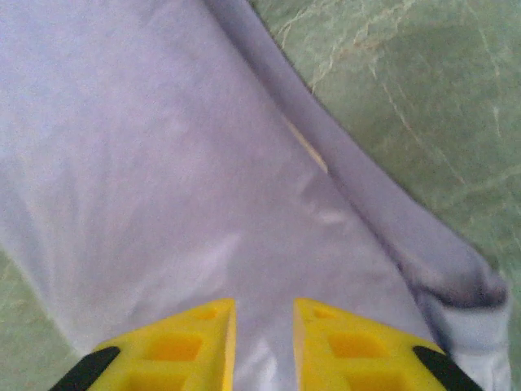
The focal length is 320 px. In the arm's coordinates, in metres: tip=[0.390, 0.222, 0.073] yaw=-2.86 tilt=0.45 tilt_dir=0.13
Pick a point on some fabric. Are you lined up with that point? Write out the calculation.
Fabric: at (168, 144)
Spot straight below the gripper: (315, 235)
Offset right in the picture ≈ -0.071 m
Offset up in the picture ≈ 0.033 m
Picture right, in the arm's axes = (cos(yaw), sin(yaw)) = (cos(-2.86), sin(-2.86)) = (-0.961, -0.278)
Picture up, in the arm's axes = (-sin(yaw), cos(yaw)) = (0.278, -0.961)
Move = offset right * picture right + offset up * picture up = -0.071 * (-0.961, -0.278) + 0.033 * (0.278, -0.961) = (0.077, -0.012) m
Target = tip + move = (0.390, 0.222) + (0.077, -0.012) = (0.467, 0.210) m
Length of the move = sqrt(0.077^2 + (-0.012)^2) = 0.078 m
Lined up (within 0.02 m)? 0.078 >= 0.02, so no
